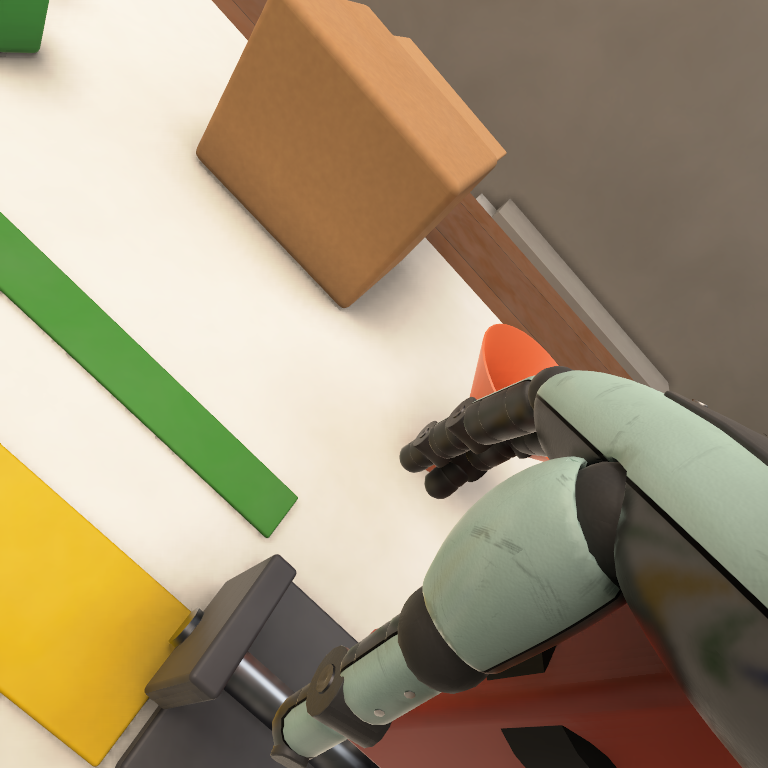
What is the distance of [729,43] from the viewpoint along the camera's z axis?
1.274m

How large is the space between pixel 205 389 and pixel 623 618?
22.6 cm

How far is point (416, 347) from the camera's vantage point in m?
0.417

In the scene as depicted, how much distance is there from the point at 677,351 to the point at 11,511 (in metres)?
1.954

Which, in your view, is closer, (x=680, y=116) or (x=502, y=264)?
(x=502, y=264)

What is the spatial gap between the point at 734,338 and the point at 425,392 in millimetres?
1699

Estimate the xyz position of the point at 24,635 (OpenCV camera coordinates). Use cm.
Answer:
(-12.4, 8.7, 16.6)

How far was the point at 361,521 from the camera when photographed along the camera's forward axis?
28.6cm

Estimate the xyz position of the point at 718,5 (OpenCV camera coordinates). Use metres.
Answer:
(0.867, -0.981, 1.247)

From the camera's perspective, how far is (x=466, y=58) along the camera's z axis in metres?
1.514

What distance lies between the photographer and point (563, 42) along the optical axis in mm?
1404

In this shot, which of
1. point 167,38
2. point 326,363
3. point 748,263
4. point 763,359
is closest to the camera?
point 326,363

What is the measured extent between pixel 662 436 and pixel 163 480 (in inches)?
8.45

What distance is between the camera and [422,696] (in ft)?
0.293

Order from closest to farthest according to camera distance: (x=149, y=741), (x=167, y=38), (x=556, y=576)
(x=556, y=576) → (x=149, y=741) → (x=167, y=38)

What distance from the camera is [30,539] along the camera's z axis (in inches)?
7.11

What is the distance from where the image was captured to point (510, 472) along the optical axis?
0.413 metres

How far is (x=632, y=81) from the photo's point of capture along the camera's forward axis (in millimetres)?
1389

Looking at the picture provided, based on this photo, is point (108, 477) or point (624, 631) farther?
point (108, 477)

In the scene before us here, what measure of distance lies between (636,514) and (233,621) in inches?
5.68

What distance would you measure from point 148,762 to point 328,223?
0.303 m

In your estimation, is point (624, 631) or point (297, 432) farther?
point (297, 432)

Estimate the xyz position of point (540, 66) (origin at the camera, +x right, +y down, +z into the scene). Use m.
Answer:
(0.473, -0.960, 1.453)
